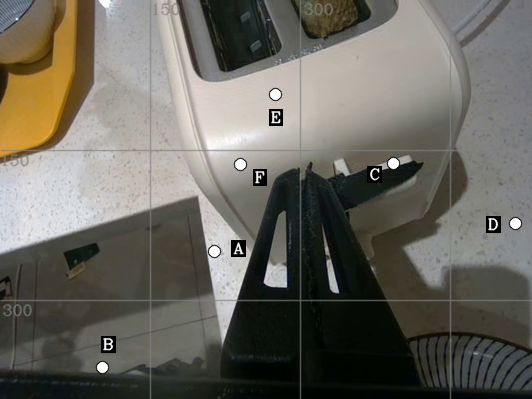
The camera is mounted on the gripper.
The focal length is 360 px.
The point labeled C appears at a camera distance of 14.9 cm.
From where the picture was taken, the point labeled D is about 27.2 cm away.
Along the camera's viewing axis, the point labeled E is 15.1 cm out.
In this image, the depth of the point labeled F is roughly 15.1 cm.
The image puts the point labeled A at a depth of 29.9 cm.
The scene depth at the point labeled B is 119.6 cm.
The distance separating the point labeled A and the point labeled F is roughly 16.3 cm.
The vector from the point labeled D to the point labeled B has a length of 130.4 cm.
